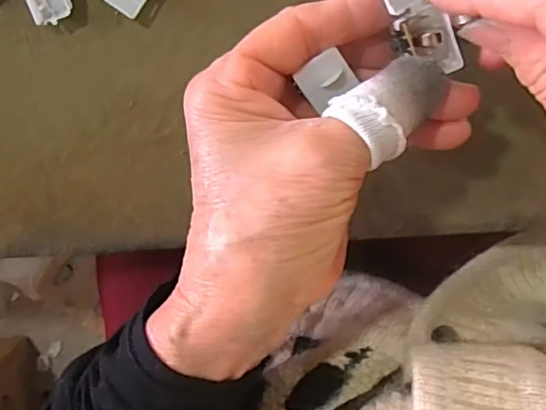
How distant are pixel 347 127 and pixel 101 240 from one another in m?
0.151

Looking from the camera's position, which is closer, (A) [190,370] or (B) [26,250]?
(A) [190,370]

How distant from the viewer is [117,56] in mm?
265

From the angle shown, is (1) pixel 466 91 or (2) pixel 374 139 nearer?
(2) pixel 374 139

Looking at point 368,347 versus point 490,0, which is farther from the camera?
point 368,347

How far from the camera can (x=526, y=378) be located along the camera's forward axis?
224mm

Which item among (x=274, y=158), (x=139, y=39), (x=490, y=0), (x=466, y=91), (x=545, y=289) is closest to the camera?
(x=490, y=0)

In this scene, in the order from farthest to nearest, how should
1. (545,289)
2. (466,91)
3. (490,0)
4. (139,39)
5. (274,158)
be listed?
(545,289) > (139,39) > (466,91) > (274,158) > (490,0)

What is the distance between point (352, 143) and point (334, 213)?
0.023 m

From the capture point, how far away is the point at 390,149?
0.609 feet

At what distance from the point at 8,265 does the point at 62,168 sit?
2.506 feet

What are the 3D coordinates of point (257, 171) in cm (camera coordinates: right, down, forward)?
(-0.6, -1.1, 18.2)

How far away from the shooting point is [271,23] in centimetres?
19.2

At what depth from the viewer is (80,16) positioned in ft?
0.864

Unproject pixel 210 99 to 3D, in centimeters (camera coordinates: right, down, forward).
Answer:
(-2.2, -3.7, 18.9)

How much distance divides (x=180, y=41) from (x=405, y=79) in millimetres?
122

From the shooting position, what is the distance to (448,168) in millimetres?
277

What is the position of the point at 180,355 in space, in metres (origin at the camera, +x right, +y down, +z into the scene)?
(-0.034, 0.053, 0.203)

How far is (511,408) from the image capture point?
8.64 inches

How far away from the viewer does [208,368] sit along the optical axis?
0.210 m

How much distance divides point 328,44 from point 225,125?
0.049 m

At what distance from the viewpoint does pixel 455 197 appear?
0.279 m

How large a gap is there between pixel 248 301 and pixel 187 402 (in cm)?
6.2
